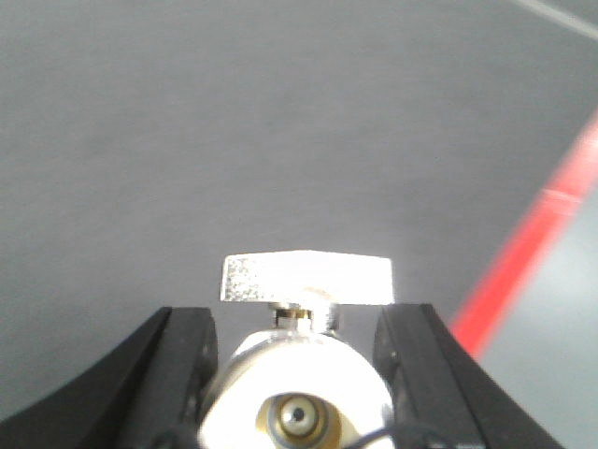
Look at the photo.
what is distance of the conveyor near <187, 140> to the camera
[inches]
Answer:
It's 21.0 inches away.
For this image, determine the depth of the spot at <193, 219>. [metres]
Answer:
Its depth is about 0.467 metres.
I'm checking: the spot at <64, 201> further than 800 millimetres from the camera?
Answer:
nope
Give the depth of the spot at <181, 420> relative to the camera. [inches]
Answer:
The spot at <181, 420> sits about 3.1 inches away.
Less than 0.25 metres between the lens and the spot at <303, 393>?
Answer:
yep
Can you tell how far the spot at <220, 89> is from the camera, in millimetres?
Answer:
About 570 millimetres from the camera.
